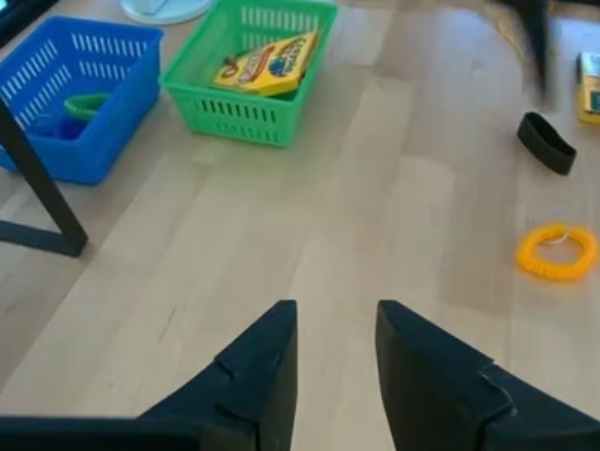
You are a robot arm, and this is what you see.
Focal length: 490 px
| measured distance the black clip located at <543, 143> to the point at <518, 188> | 4.5 cm |
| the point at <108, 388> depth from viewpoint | 27.9 cm |
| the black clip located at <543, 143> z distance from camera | 39.0 cm |
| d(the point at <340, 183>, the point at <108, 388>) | 22.0 cm |
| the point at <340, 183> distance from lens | 38.3 cm |
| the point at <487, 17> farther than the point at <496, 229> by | 19.1 cm |
